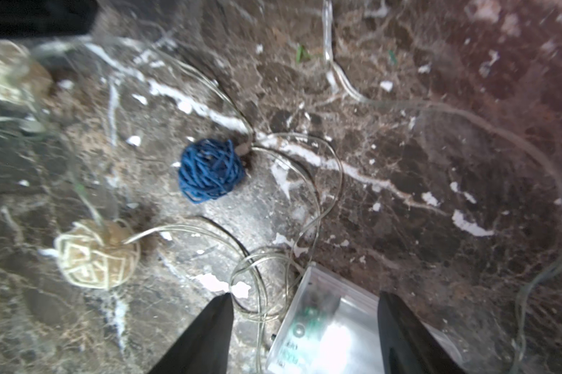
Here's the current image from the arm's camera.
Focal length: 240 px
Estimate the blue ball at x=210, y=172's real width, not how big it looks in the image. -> 2.9 centimetres.
